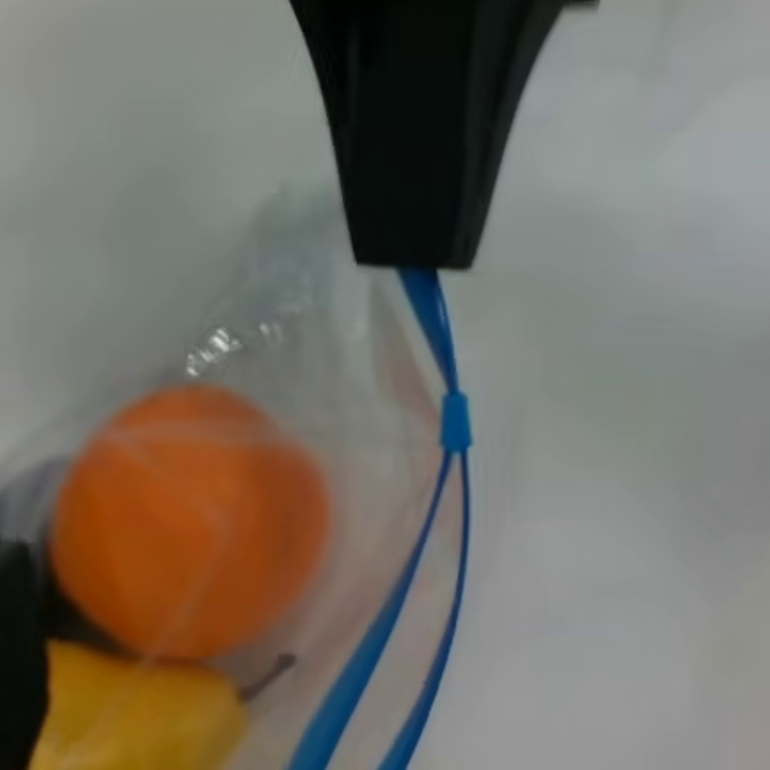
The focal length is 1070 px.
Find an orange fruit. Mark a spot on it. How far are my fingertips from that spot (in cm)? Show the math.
Where the fingertips would meet: pixel (438, 613), depth ≈ 12.4 cm
Orange fruit: pixel (188, 524), depth ≈ 30.5 cm
Ahead = object depth - fingertip depth = 30.5 - 12.4 = 18.1 cm
Right of the fingertips ≈ -6.6 cm
Down from the fingertips ≈ 1.9 cm
Distance = √(ahead² + right² + down²) = √(18.1² + (-6.6)² + 1.9²) = 19.4 cm
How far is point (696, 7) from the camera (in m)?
0.391
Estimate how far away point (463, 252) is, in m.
0.237
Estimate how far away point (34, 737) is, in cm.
12.0
